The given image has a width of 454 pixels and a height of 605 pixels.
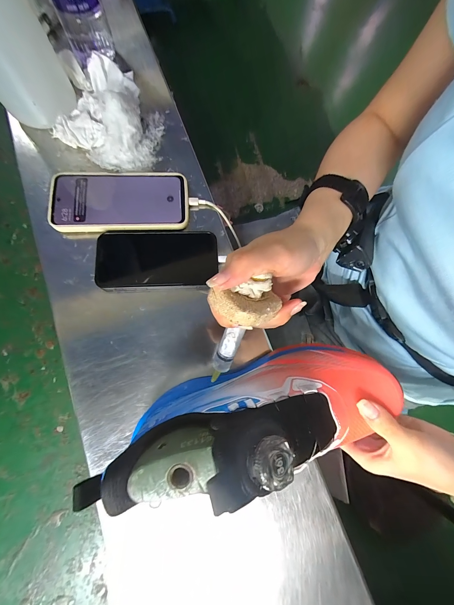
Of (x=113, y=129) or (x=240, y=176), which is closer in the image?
(x=113, y=129)

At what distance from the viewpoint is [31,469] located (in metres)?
0.280

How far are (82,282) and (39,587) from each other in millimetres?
332

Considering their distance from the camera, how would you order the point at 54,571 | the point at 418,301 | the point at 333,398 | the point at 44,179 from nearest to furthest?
the point at 333,398 < the point at 418,301 < the point at 54,571 < the point at 44,179

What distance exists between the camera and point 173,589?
267 millimetres

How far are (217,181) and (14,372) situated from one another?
1175 millimetres

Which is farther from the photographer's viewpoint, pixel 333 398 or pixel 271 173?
pixel 271 173

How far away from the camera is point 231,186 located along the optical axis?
4.022 ft

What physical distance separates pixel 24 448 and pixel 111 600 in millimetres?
187

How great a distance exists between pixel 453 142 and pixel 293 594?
42.3cm

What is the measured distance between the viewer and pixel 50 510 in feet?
0.893

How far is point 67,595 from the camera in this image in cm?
25.8

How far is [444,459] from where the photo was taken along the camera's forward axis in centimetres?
20.5

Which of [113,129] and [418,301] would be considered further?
[113,129]

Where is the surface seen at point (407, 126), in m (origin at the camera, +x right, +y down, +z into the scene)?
(0.187, -0.183, 0.253)

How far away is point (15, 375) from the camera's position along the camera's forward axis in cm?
29.9

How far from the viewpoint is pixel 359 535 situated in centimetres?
80.0

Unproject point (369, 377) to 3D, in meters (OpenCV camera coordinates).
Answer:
(0.132, 0.069, 0.225)

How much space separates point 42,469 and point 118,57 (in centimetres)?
59.5

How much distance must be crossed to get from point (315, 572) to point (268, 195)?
1245mm

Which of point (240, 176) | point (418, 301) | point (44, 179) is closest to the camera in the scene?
point (418, 301)

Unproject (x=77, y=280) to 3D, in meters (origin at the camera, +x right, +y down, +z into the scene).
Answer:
(-0.184, -0.027, 0.300)

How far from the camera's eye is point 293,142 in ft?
4.722
